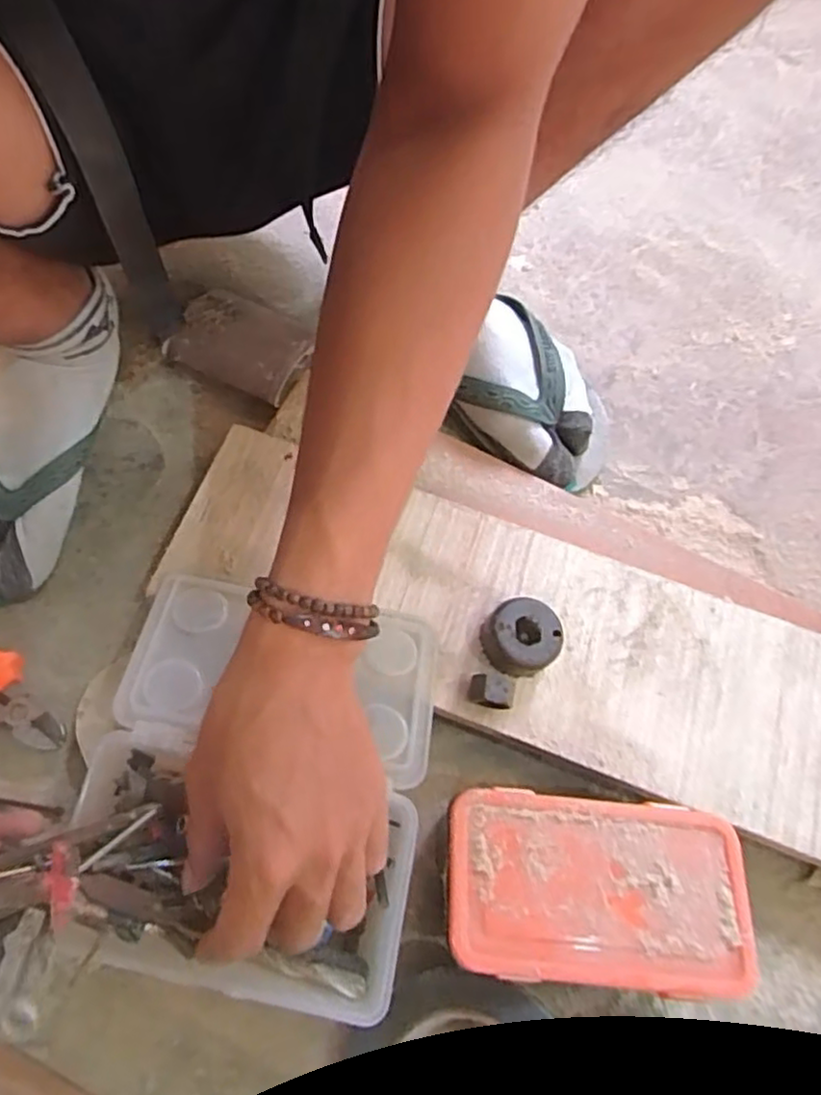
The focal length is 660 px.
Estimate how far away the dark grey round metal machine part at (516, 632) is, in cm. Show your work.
Edges: (479, 637), (564, 637)
Real size ≈ 4.8 cm
Size in the image = 564 - 479 = 85 px
Depth = focal length × real size / size in the image = 660 × 4.8 / 85 = 37.3 cm
